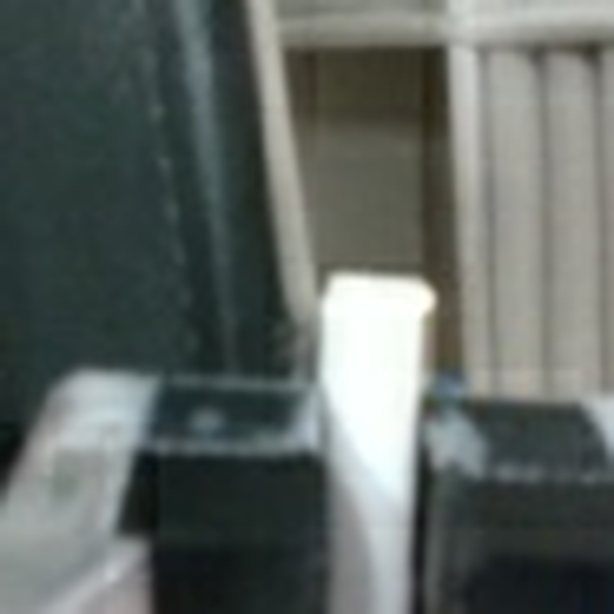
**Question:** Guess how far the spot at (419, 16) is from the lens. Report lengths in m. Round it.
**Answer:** 0.16

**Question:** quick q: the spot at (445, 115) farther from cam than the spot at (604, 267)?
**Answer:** Yes

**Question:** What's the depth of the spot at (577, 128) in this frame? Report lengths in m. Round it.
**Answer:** 0.15

